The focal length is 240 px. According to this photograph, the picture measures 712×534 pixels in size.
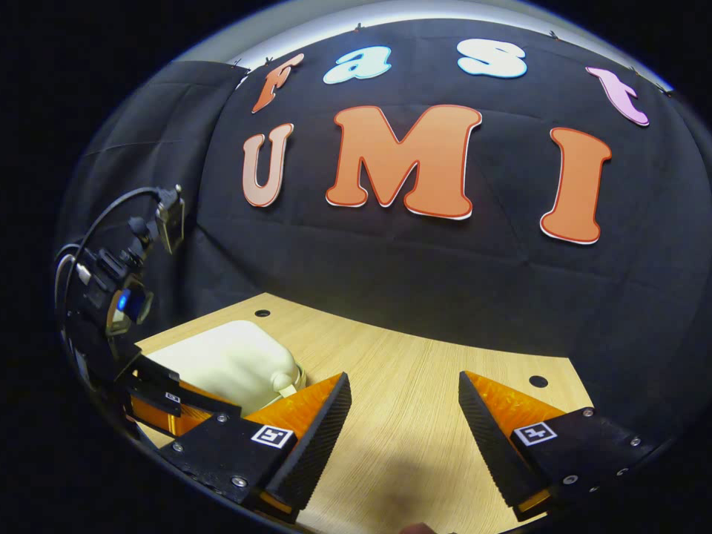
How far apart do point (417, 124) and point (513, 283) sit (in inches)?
18.27

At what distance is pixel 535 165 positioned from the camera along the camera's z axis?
0.342 m

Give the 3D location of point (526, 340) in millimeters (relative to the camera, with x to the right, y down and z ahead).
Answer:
(424, 217, 468)

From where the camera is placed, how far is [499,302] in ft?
1.552

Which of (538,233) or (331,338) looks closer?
(538,233)

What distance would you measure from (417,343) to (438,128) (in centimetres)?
59.8

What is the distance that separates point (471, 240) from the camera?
460 mm

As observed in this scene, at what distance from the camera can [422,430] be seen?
30.8 centimetres

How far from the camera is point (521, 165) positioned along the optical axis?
0.357 metres

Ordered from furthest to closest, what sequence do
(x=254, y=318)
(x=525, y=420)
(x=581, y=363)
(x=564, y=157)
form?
1. (x=254, y=318)
2. (x=581, y=363)
3. (x=564, y=157)
4. (x=525, y=420)

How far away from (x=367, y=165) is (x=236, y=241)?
58.8 cm

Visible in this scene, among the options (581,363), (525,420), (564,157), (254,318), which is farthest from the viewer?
(254,318)

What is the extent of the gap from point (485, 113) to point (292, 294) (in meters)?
0.798

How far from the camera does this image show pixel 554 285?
39.3 centimetres

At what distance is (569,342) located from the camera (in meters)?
0.400

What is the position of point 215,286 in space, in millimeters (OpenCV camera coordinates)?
(-629, 90, 923)

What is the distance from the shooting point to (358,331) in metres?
0.652

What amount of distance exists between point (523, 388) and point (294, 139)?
3.100 feet

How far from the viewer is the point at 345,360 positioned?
52.2 cm

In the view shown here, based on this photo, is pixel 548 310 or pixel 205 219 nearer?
pixel 548 310

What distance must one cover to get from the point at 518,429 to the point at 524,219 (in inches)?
18.71

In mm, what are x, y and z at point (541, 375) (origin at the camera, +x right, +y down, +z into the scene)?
(432, 303, 388)

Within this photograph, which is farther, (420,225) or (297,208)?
(297,208)
